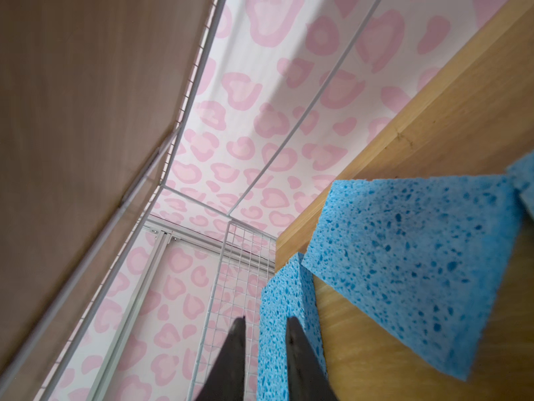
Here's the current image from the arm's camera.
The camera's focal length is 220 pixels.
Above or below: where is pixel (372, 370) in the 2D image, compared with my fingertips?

Below

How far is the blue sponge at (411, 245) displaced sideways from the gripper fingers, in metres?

0.07 metres to the right

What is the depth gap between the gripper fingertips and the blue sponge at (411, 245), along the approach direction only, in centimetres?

Around 3 centimetres

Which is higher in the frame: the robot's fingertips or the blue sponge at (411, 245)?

The blue sponge at (411, 245)

